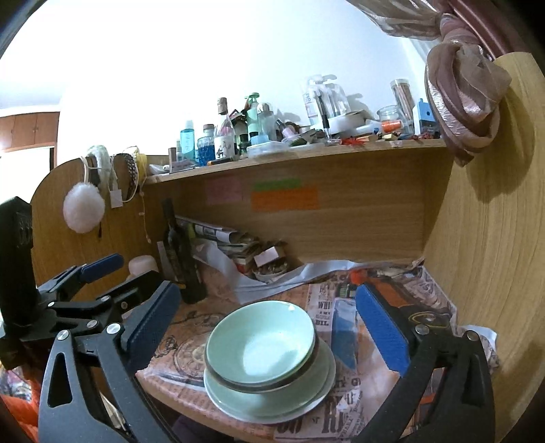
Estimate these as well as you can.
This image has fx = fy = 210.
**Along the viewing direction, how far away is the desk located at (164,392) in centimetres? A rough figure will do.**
23 cm

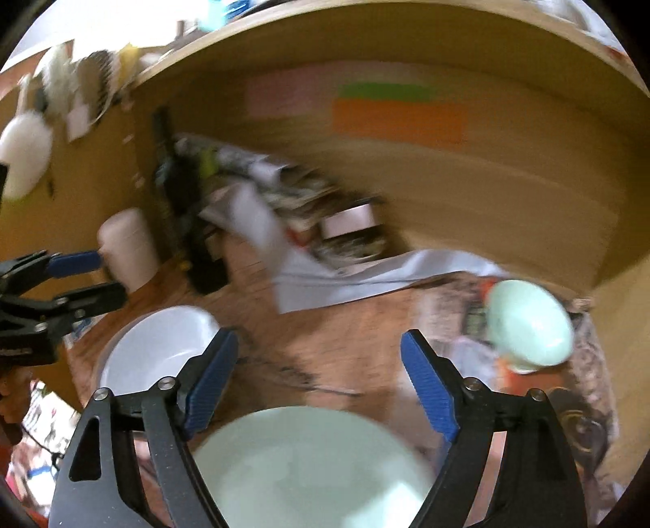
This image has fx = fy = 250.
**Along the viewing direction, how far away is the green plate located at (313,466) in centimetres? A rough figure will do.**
16 cm

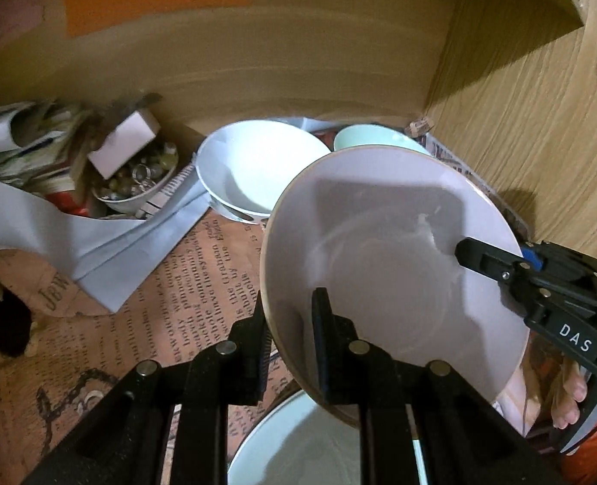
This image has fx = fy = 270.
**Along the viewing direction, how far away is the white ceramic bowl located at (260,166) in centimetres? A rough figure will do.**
30 cm

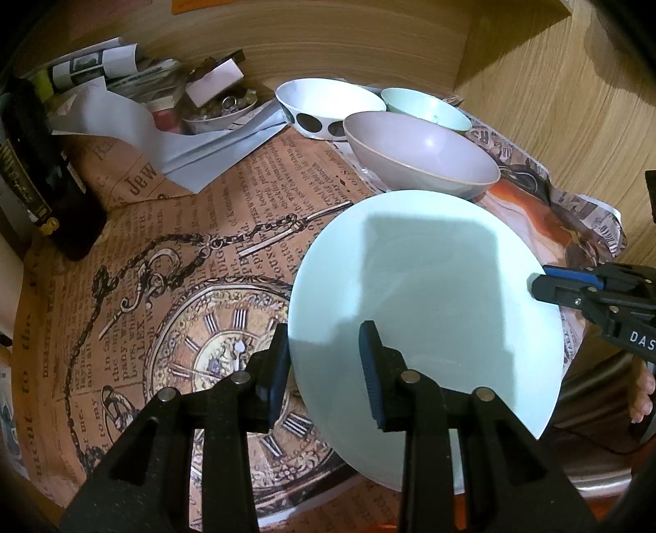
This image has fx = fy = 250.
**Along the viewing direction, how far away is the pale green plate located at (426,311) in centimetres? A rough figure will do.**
14 cm

